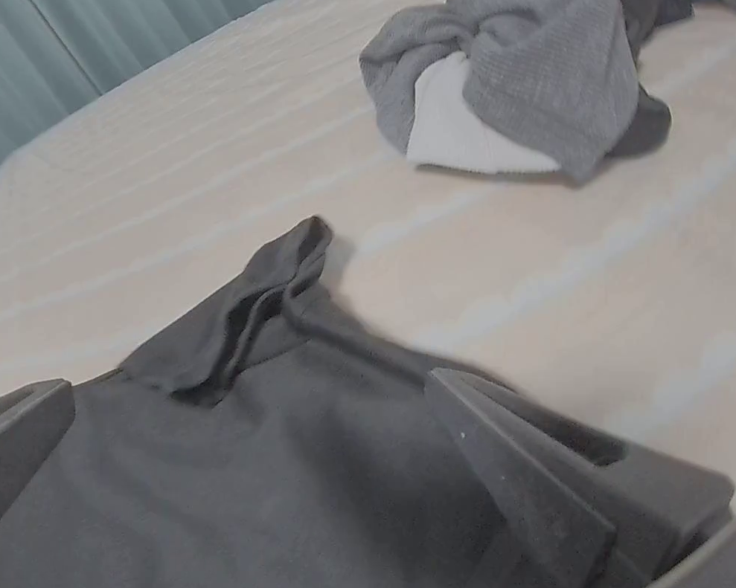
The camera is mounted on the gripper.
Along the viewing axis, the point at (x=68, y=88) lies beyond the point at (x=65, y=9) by 21.1cm.
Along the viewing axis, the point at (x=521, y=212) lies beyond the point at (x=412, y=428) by 5.3cm.
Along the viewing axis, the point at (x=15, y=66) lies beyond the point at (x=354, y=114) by 51.2cm.
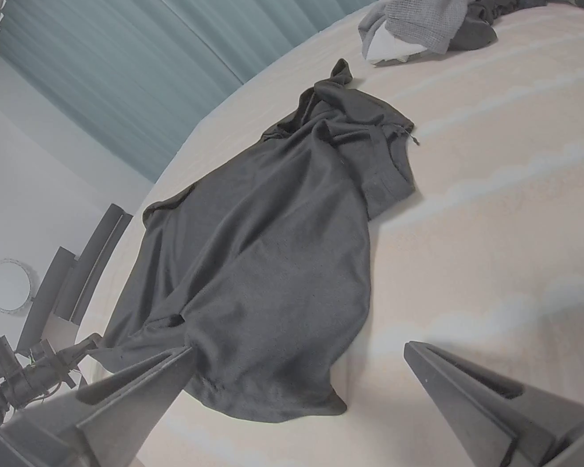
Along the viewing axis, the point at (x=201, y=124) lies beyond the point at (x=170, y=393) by 113.2cm.
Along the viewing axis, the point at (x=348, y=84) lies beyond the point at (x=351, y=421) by 19.8cm.
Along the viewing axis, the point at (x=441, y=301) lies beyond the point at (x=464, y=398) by 5.1cm.
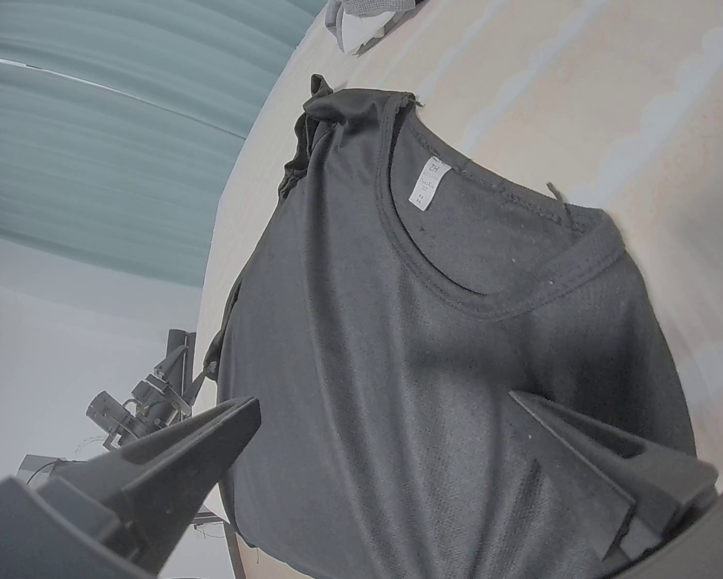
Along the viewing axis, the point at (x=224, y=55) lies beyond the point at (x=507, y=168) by 85.8cm.
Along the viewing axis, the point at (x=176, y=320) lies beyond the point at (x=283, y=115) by 165.6cm.
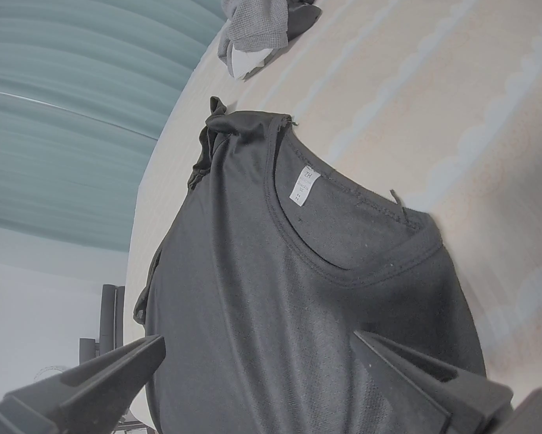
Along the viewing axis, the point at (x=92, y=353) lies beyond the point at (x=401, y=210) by 114.4cm.
